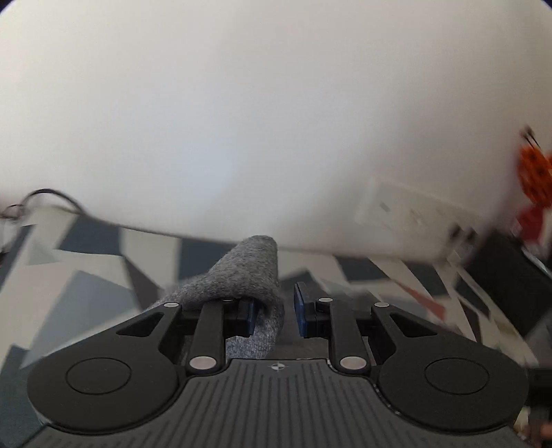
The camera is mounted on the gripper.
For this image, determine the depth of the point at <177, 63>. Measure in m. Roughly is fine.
0.26 metres, roughly.
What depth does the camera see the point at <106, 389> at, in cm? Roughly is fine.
It's roughly 4 centimetres from the lens.
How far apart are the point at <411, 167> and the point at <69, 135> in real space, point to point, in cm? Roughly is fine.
Just about 55 centimetres.
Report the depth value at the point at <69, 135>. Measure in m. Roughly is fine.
The camera is 0.26 metres from the point at <69, 135>.
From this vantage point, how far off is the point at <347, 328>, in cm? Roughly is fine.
I'd estimate 8 centimetres.
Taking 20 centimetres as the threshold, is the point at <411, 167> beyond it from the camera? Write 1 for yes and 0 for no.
1
